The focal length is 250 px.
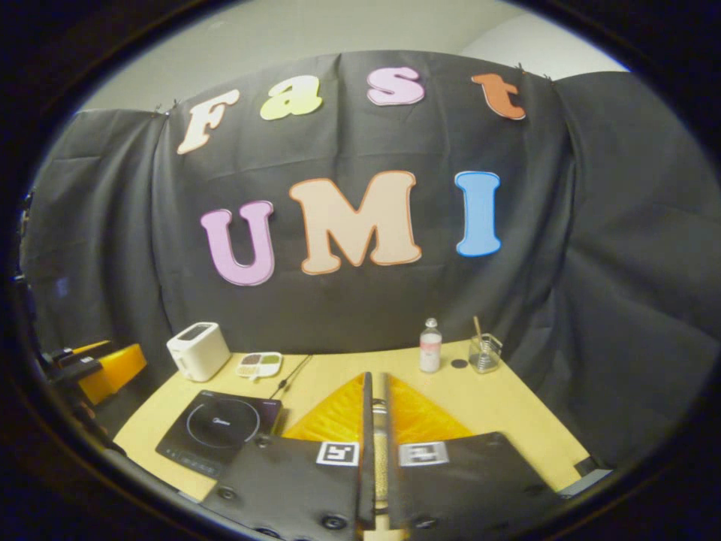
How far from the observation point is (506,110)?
57.8 centimetres

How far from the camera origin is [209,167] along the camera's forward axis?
66.9cm

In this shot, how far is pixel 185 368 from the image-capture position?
56.3 cm

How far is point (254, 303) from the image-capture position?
76.7 cm

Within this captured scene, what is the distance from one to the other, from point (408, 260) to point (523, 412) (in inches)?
23.24

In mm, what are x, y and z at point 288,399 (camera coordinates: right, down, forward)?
(-205, 399, 560)

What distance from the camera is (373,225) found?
2.297ft

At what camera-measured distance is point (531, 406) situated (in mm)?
389

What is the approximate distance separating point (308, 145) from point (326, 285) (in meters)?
0.507

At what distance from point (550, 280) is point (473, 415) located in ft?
2.092

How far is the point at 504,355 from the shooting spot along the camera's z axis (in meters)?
0.819

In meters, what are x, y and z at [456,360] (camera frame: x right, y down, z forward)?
(0.304, 0.327, 0.683)

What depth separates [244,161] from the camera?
2.188 feet

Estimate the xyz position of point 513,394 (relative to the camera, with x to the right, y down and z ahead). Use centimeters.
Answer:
(39.1, 36.6, 45.6)

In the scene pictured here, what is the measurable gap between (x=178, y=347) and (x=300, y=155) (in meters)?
0.768

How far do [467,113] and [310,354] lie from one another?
1114 millimetres

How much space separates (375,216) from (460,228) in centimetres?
27.0

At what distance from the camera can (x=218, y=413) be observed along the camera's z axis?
402 mm

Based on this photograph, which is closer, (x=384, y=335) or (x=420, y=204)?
(x=420, y=204)

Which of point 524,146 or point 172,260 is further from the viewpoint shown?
point 172,260
